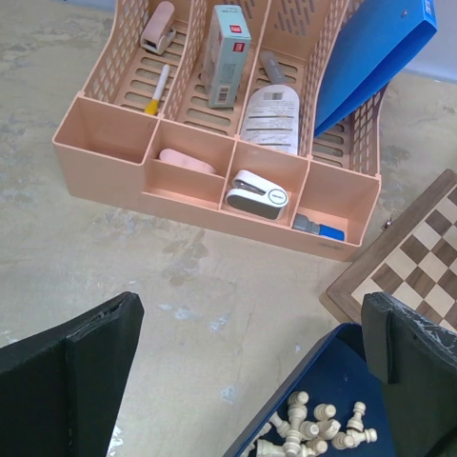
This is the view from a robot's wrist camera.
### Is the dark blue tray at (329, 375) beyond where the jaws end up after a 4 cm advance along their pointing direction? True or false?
true

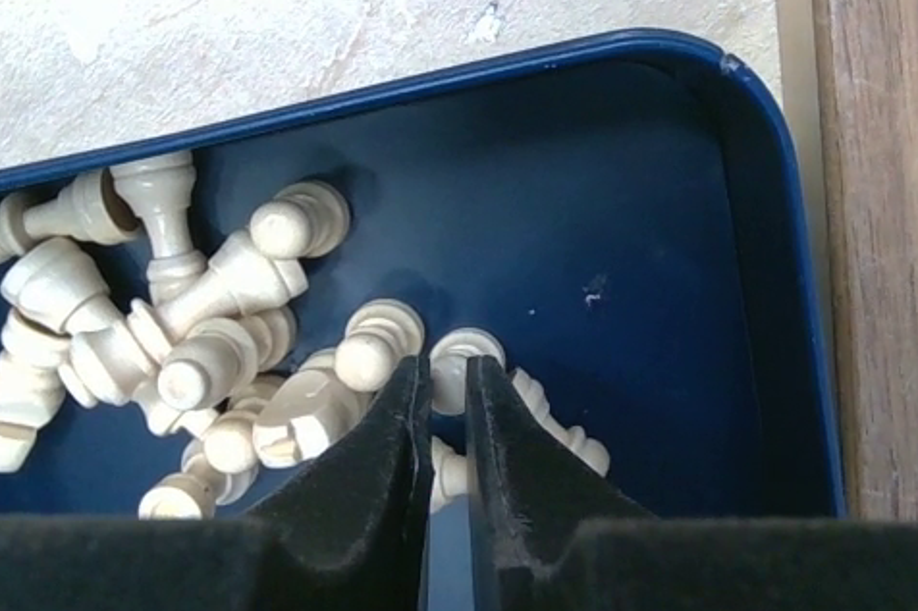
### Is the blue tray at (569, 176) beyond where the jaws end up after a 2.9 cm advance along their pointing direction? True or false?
true

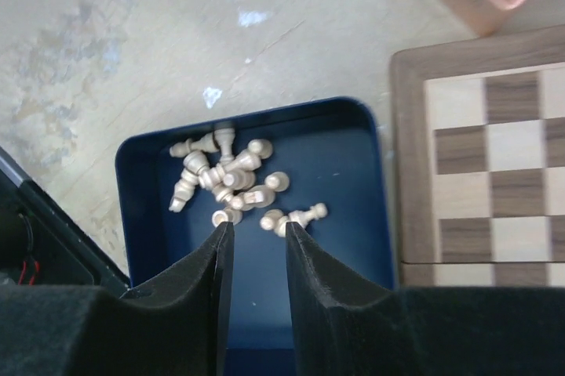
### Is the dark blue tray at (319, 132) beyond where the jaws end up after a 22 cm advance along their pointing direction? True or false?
false

